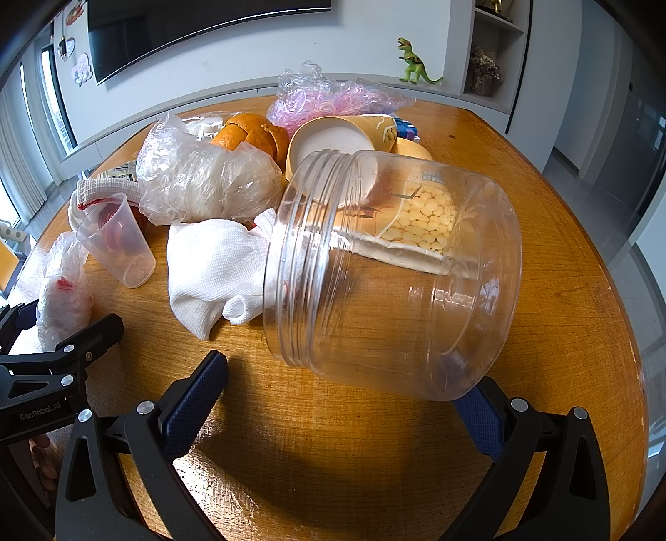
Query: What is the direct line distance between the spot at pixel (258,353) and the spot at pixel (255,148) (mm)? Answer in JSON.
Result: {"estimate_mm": 139}
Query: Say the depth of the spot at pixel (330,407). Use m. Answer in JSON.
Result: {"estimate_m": 0.109}
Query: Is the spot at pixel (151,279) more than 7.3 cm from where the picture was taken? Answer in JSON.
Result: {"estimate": true}
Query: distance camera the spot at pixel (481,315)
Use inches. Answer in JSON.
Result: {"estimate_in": 2.5}
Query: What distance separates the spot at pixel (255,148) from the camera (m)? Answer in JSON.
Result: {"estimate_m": 0.162}
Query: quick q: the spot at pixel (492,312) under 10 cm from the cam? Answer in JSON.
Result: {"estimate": true}
